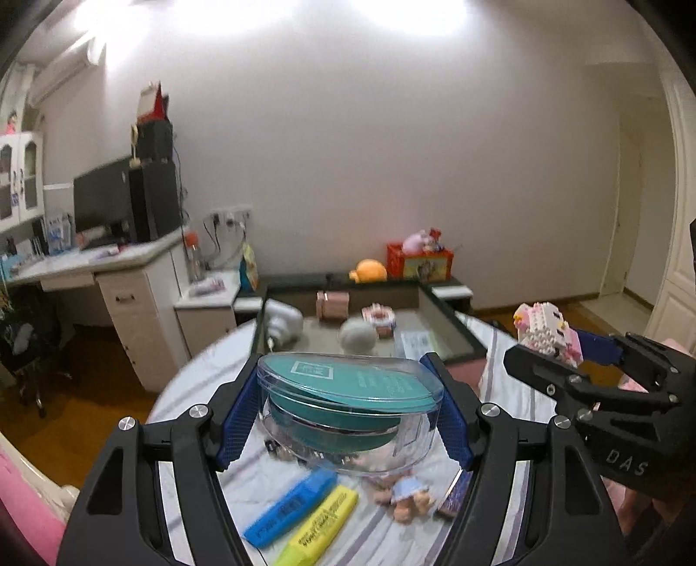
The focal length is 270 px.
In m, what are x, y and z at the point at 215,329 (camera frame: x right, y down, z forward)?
(-0.576, 0.196, 1.126)

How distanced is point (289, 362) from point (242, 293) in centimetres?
123.6

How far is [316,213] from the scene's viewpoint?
53.84 inches

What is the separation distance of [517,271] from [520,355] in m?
2.030

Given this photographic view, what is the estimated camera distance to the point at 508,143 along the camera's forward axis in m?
1.317

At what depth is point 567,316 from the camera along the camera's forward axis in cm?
171.1

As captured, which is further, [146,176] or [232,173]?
[232,173]

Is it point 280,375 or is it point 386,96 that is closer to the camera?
point 280,375

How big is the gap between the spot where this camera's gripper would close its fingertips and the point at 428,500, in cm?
15.0

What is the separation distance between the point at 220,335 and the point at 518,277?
2.033 metres

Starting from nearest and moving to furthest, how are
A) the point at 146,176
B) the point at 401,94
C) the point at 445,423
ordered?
the point at 445,423, the point at 146,176, the point at 401,94

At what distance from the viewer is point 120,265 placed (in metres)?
0.788

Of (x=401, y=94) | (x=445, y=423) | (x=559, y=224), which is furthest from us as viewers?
(x=559, y=224)

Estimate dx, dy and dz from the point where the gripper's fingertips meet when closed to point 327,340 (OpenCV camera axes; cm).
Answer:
(-2.1, 4.6, 26.9)

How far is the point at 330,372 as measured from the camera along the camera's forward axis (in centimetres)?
9.6

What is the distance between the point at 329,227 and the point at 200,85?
3.636 ft

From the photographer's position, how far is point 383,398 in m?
0.080

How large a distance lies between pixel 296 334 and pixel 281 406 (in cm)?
31.2

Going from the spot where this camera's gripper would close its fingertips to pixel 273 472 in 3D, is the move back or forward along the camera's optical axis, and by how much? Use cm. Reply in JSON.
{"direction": "forward", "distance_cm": 6.9}

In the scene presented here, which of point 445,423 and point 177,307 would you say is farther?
point 177,307

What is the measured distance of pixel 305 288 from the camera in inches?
18.03

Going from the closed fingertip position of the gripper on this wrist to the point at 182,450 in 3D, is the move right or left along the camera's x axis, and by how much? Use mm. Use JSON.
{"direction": "left", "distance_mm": 42}

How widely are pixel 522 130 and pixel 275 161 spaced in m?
1.626

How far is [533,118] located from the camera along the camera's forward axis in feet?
4.079

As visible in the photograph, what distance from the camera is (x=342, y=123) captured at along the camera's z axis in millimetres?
1194

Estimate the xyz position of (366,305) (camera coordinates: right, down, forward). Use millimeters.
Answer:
(46, 33, 475)

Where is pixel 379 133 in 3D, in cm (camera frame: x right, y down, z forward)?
(20.2, -80.4, 123.7)
